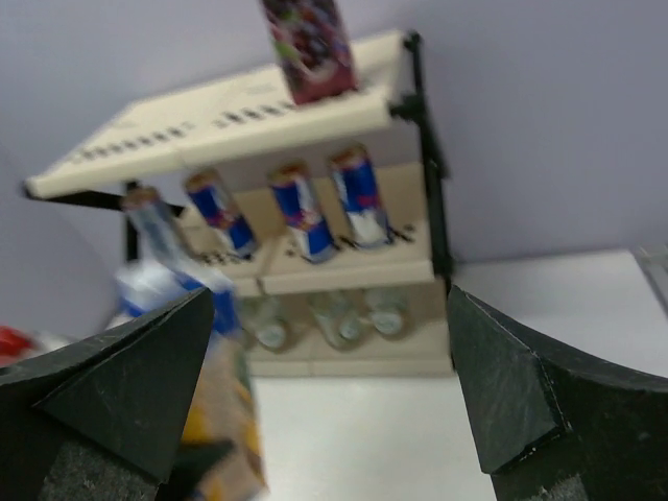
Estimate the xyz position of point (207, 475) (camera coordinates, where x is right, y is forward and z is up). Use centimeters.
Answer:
(-10.5, 31.6, -17.7)

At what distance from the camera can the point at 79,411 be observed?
77mm

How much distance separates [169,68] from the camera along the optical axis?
2.142 feet

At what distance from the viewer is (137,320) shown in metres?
0.110

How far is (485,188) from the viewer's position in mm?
679

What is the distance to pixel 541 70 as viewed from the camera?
1.804 feet

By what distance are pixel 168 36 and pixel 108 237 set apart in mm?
513

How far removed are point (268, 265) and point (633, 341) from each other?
533 mm

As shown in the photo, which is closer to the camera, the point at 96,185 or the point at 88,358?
the point at 88,358

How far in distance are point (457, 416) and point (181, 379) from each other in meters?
0.537

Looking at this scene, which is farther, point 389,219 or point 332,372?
point 332,372

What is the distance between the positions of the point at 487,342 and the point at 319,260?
1.446ft

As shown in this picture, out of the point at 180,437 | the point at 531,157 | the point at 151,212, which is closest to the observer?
the point at 180,437

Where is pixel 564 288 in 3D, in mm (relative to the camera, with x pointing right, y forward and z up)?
(373, 685, -68)

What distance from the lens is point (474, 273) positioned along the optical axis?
0.768 metres

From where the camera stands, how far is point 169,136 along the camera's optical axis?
51.3cm

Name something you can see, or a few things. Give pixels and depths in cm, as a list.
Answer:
- shelf [210, 129]: 48.2 cm

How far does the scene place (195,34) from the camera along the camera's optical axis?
612 mm
